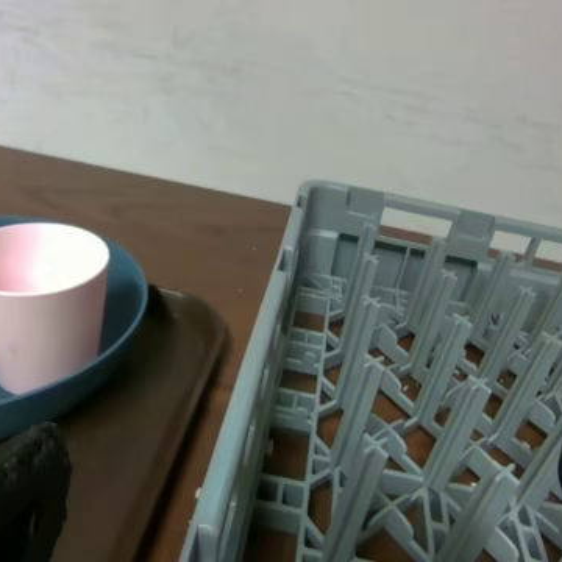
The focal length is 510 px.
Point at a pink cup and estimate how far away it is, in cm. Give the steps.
Location: (32, 266)
Edge pixels: (18, 225), (73, 372)
Apparent span = √((73 - 18)² + (372 - 225)²) = 157 px
Physical span ≈ 9.2 cm
Depth = focal length × physical span / apparent span = 510 × 9.2 / 157 = 29.9 cm
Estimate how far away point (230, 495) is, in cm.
16.2
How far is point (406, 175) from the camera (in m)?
0.579
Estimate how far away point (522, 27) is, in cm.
49.4
